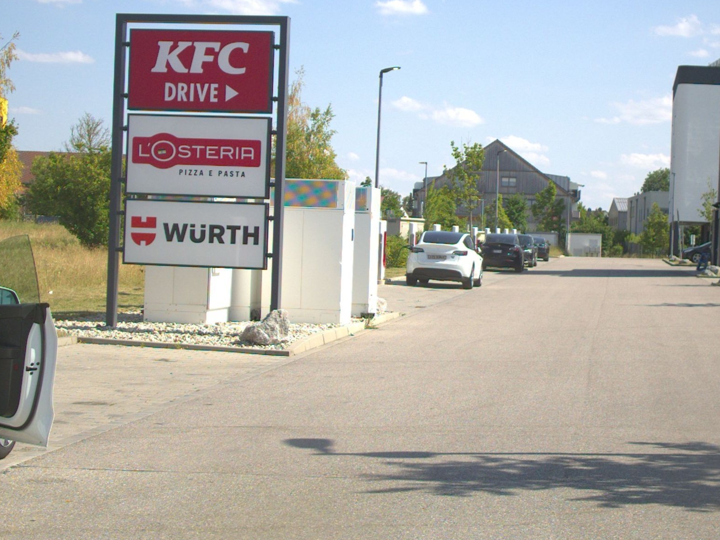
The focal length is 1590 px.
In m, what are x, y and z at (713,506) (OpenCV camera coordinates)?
(2.03, 1.35, 9.11)

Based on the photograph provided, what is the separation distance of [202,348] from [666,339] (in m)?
6.91

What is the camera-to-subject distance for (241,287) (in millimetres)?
24327

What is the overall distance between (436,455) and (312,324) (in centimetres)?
1271

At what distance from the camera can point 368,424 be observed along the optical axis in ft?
42.3

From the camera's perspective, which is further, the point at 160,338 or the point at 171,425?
the point at 160,338

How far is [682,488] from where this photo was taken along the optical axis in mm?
9764

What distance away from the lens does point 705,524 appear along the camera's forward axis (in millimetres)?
8559

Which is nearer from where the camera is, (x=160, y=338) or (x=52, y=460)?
(x=52, y=460)

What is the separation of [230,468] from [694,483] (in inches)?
118

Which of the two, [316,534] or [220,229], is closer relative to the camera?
[316,534]

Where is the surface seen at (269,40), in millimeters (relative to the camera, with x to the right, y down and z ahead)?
(-1228, -3073, 21430)

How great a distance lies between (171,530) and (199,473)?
76.5 inches

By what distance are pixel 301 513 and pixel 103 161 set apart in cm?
4912

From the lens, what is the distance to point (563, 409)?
14.1 meters

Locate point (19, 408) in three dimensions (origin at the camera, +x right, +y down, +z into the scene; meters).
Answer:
(-2.01, 0.81, 9.41)

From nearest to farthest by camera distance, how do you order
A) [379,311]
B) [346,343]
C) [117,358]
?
[117,358] → [346,343] → [379,311]

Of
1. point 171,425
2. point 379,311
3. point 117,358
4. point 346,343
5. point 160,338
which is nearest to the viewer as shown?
point 171,425

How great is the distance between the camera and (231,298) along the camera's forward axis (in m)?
23.7

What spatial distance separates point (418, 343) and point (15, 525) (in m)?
14.1

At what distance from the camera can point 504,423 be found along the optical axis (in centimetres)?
1289

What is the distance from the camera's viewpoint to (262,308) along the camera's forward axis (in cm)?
2466

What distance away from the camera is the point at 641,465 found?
10.7 metres
